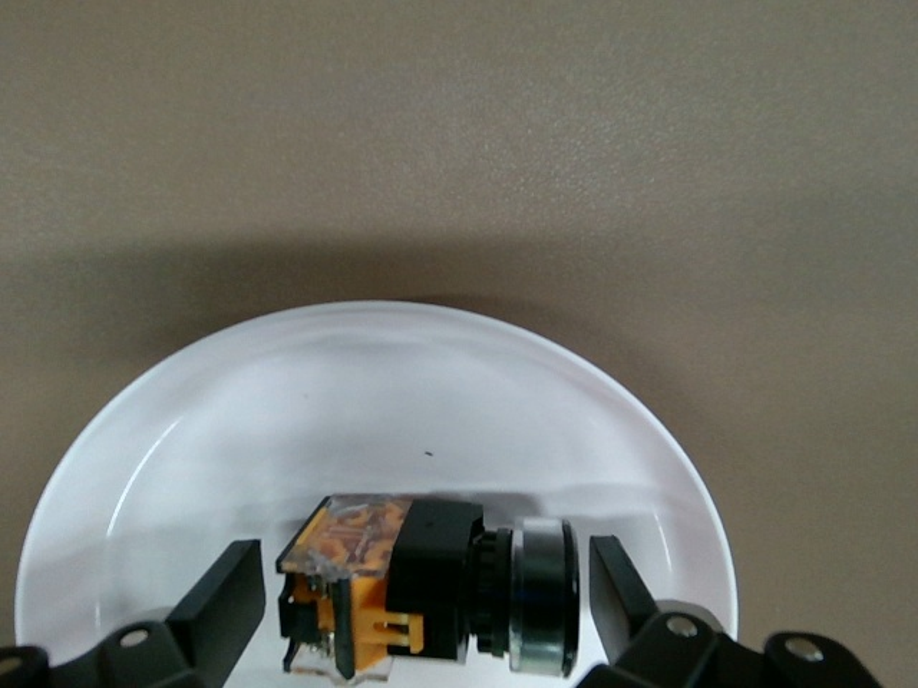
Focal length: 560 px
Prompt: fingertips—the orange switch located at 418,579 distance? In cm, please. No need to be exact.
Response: 4 cm

